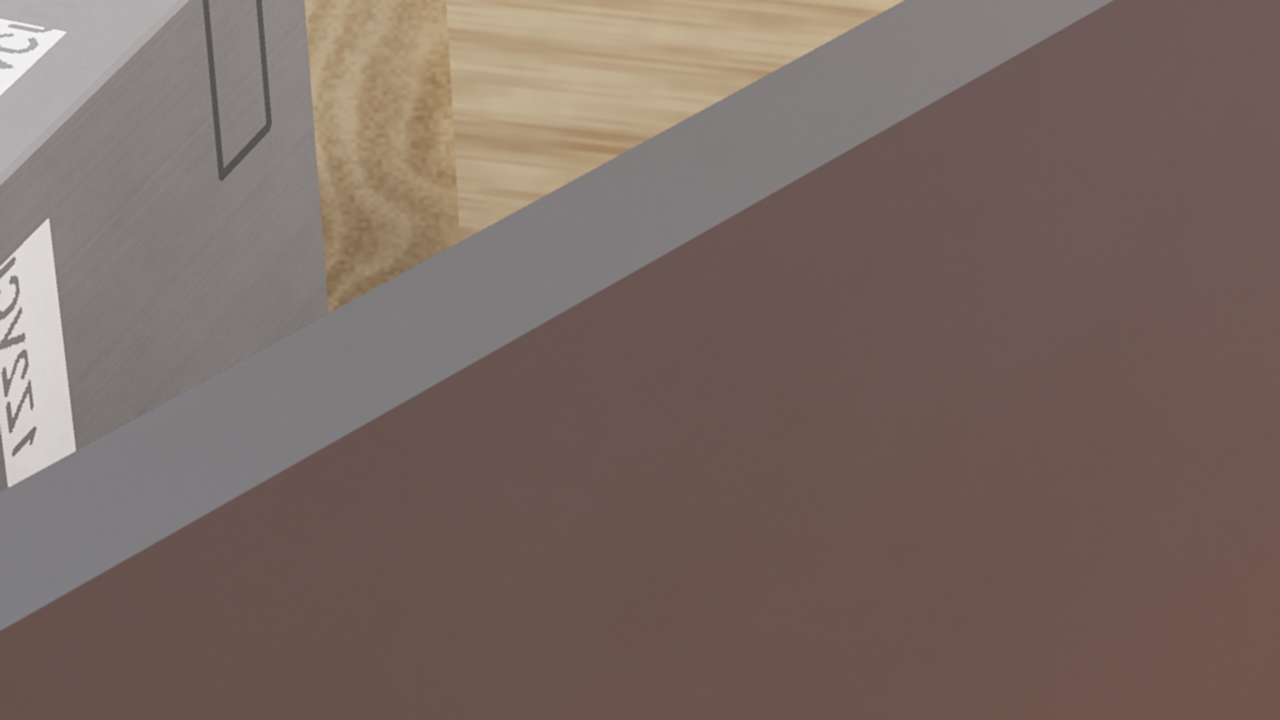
distance from camera to point <517, 222>	54 centimeters
more remote of point <441, 55> and point <941, 15>	point <441, 55>
Distance (point <1221, 162>, point <322, 197>)	39 centimeters
farthest of point <853, 72> and point <322, 197>	point <322, 197>
point <55, 669> camera distance	49 centimeters
distance from camera to point <1221, 162>	62 centimeters
